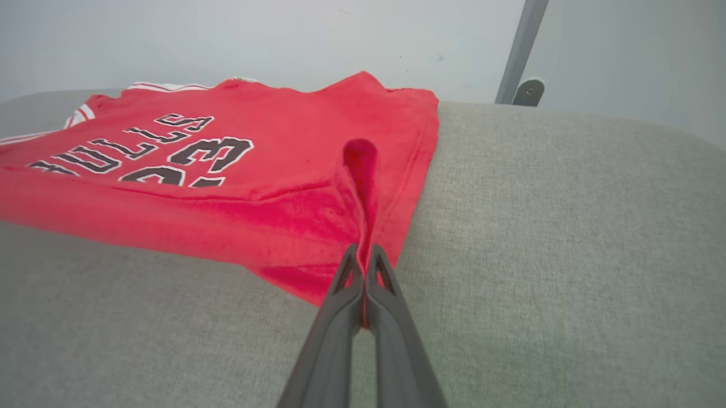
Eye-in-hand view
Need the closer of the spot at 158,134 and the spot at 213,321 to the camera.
the spot at 213,321
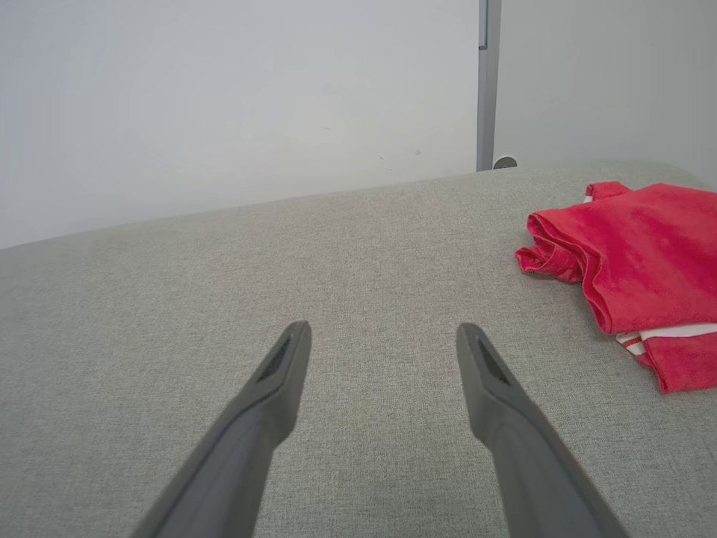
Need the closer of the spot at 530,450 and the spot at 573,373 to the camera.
the spot at 530,450
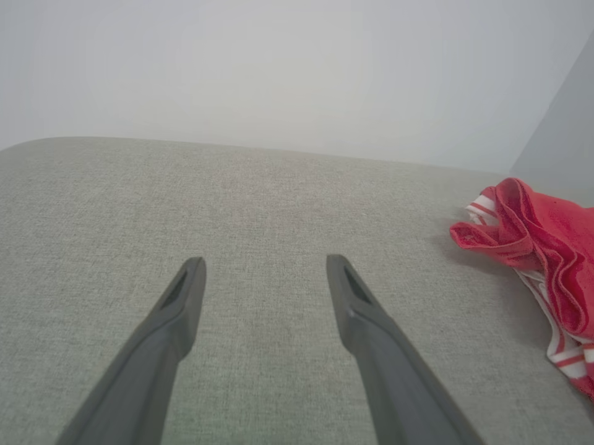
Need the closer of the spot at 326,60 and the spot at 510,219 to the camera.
the spot at 510,219
